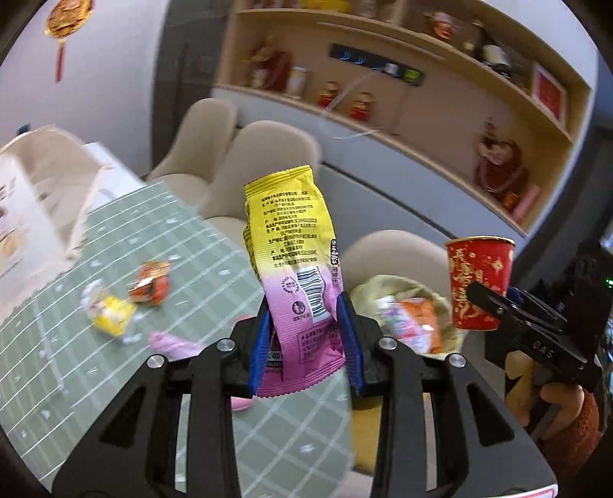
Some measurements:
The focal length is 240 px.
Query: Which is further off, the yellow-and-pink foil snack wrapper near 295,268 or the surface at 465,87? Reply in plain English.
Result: The surface at 465,87.
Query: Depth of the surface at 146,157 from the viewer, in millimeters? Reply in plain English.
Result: The depth is 1674 millimetres.
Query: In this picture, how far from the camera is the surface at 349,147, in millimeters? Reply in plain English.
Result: 876 millimetres, roughly.
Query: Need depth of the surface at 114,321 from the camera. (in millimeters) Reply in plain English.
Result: Maybe 245 millimetres.
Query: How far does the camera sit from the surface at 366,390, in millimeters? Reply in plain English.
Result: I'd estimate 63 millimetres.
